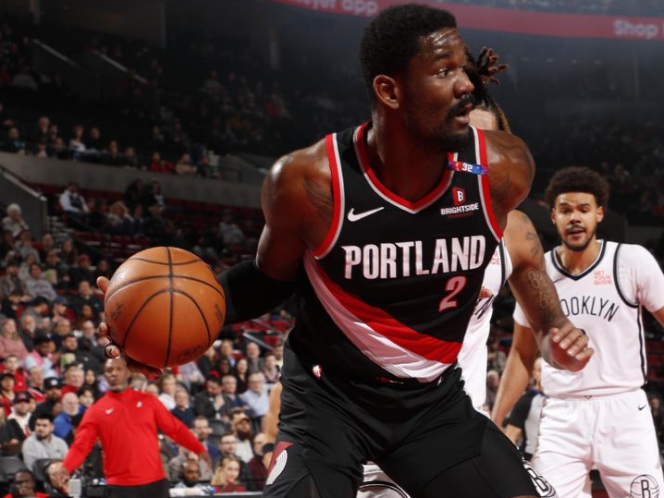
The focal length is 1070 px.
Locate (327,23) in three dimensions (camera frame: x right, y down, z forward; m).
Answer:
(-0.11, -6.13, 28.96)

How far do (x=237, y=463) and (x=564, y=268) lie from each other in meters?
4.87

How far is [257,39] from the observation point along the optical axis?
2896cm

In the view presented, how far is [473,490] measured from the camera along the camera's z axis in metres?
2.93

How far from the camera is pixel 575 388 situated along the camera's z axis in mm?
5240

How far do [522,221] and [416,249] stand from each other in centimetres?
116

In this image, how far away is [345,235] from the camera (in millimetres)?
2940

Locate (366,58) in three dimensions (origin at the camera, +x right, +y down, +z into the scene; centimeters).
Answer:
(10, -54, 304)

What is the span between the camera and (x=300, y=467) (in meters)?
2.94

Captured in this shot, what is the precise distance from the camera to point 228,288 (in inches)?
130

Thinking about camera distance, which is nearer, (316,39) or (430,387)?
(430,387)

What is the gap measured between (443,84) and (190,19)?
26.0m

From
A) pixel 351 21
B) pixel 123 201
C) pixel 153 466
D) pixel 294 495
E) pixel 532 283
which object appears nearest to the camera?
pixel 294 495

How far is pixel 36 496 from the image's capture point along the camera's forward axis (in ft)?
25.8

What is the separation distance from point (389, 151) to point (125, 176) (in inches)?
705

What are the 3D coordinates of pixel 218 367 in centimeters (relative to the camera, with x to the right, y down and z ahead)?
(-135, 141, 1267)

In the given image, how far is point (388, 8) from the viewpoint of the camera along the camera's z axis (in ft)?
9.80

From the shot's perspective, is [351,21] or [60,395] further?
[351,21]

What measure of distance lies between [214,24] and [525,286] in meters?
25.8

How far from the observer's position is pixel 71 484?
807 cm

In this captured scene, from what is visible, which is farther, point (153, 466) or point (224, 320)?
point (153, 466)

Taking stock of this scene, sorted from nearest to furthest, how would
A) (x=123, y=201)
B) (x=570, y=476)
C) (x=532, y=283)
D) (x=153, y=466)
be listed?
(x=532, y=283) < (x=570, y=476) < (x=153, y=466) < (x=123, y=201)

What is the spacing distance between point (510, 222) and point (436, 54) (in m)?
1.25
